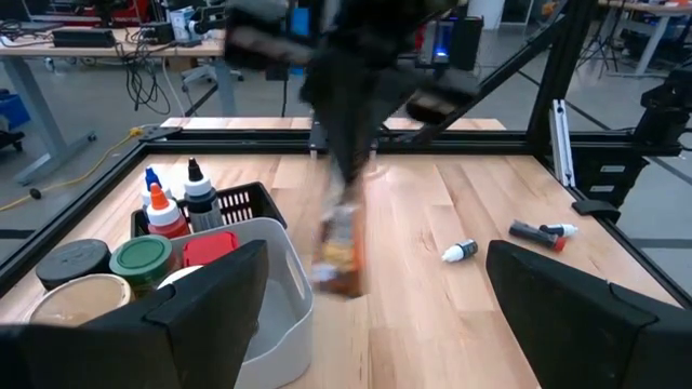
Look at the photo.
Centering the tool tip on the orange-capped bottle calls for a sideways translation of 18.6 centimeters left.
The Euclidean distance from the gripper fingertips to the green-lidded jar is 21.8 centimeters.
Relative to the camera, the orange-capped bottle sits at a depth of 34.0 centimeters.
